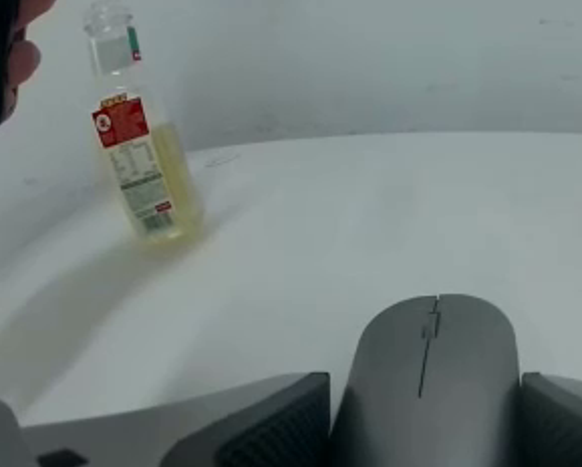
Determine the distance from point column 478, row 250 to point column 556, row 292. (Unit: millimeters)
67

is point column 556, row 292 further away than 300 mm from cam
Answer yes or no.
No.

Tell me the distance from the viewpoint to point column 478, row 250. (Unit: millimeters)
196

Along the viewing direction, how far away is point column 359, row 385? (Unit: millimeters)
90

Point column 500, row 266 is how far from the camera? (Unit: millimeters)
175

